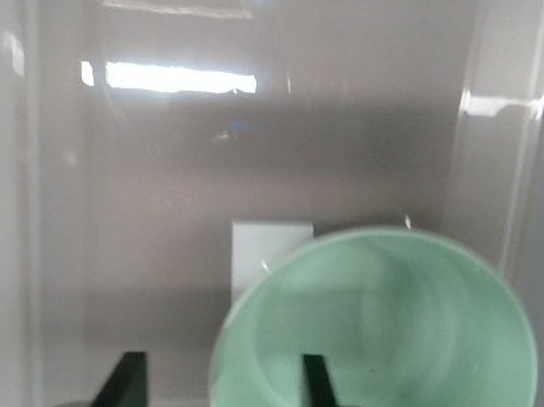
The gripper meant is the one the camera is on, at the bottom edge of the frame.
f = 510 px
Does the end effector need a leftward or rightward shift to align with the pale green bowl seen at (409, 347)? right
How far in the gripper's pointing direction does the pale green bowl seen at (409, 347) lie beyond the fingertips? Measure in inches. 2.8
